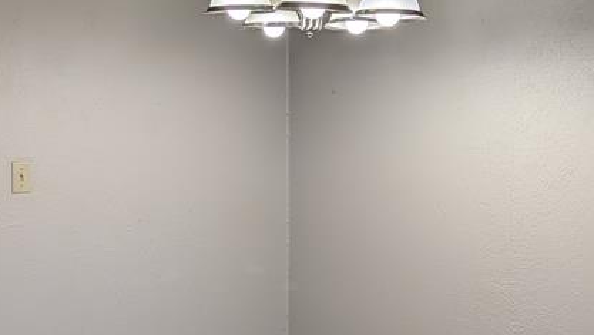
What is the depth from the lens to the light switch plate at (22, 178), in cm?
270.1
